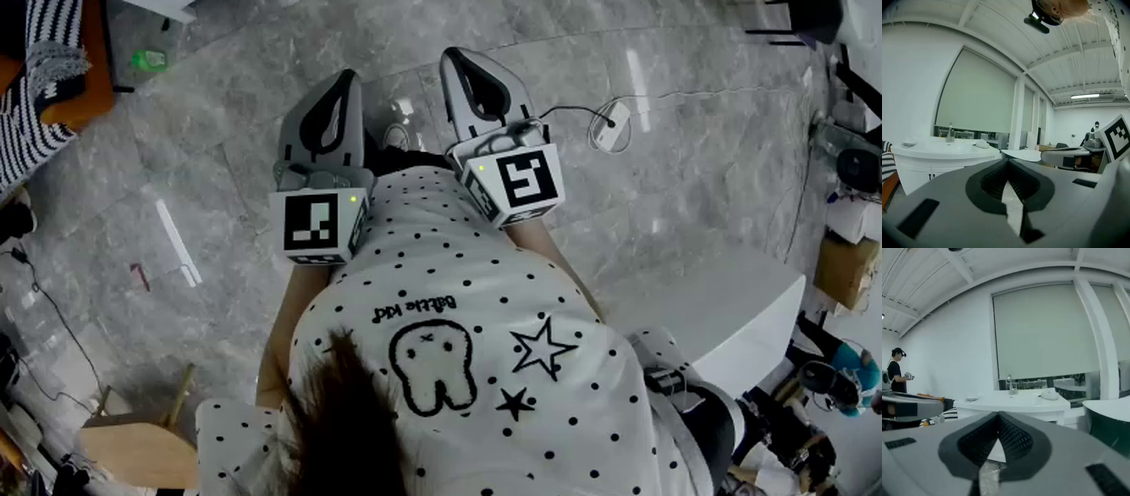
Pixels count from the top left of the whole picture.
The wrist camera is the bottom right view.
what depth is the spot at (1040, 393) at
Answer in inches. ~41.1 inches
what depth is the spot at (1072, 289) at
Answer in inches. ~42.4 inches
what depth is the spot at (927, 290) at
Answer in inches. ~43.1 inches
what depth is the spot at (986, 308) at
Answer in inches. ~50.5 inches
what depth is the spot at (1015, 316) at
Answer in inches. ~52.7 inches
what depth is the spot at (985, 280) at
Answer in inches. ~46.0 inches
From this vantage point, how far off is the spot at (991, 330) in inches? ~52.5 inches
